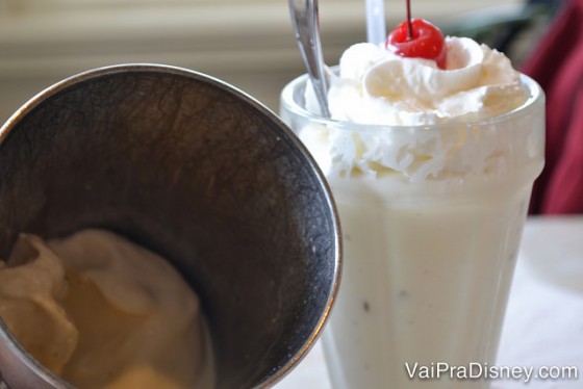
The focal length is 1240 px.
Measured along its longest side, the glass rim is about 89 mm.
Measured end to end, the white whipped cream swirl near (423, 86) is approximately 70 mm.
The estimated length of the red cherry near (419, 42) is 20 mm.
